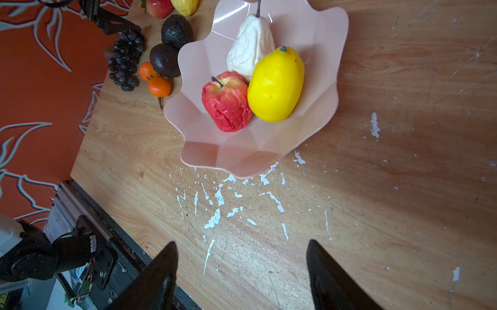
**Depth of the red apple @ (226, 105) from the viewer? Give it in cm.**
21.8

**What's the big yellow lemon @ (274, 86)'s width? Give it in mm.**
55

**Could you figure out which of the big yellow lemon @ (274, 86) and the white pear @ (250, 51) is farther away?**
white pear

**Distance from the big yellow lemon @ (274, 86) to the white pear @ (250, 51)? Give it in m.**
0.068

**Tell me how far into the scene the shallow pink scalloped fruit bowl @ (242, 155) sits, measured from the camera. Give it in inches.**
9.1

